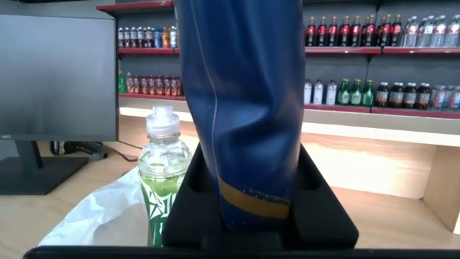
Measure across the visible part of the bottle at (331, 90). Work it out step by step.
Physical size ≈ 19.7 cm
Endpoints: (330, 104), (333, 79)
Apparent size = √((333 - 330)² + (104 - 79)²) = 25 px
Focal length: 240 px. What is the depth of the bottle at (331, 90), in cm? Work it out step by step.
Distance from the camera = focal length · physical size / apparent size = 240 · 19.7 / 25 = 189.1 cm
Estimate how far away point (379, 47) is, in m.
1.643
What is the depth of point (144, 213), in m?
0.337
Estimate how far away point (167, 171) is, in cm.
27.9
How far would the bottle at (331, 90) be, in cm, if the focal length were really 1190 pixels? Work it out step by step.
Distance from the camera = focal length · physical size / apparent size = 1190 · 19.7 / 25 = 937.7 cm
